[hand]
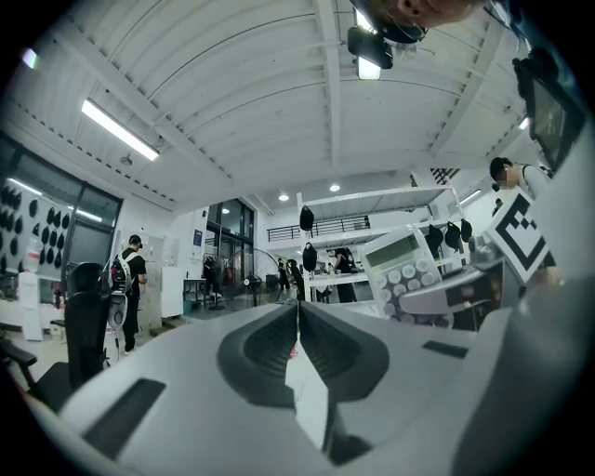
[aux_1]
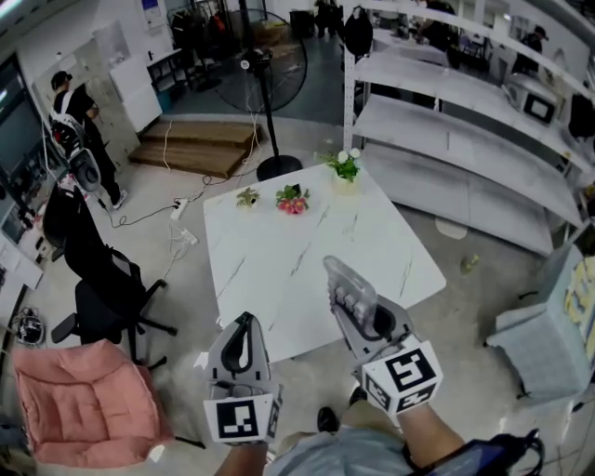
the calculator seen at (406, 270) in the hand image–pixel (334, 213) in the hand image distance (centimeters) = 180
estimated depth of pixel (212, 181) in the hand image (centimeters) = 239
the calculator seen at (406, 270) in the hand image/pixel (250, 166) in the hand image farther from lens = pixel (250, 166) in the hand image
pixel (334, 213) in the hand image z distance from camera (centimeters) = 187
